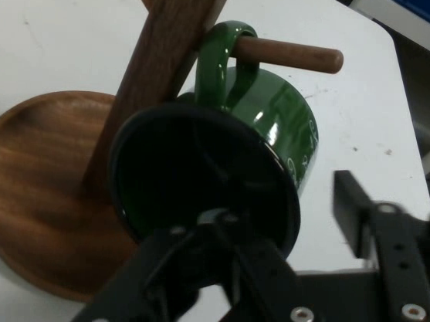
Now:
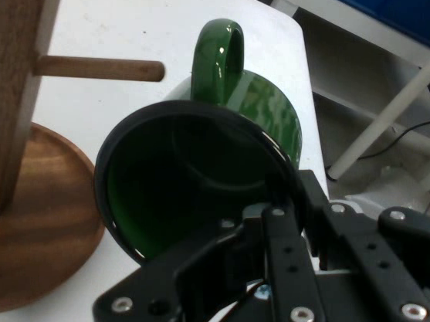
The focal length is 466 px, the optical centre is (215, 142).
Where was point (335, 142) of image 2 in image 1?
hidden
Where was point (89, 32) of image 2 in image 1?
hidden
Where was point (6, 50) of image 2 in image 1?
[177, 16]
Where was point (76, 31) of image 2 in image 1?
hidden
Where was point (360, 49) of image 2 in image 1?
[427, 68]
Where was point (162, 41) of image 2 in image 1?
hidden
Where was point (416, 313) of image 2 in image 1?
on the gripper
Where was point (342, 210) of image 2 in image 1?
on the gripper
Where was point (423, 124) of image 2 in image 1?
out of view
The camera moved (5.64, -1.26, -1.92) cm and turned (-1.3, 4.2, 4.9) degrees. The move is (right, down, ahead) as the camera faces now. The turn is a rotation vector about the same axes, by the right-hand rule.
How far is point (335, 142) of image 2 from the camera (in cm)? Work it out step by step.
In image 1: hidden, so can't triangulate
Estimated depth ≈ 152.7 cm
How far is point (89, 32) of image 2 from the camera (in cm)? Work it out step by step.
In image 1: hidden, so can't triangulate
Estimated depth ≈ 46.6 cm
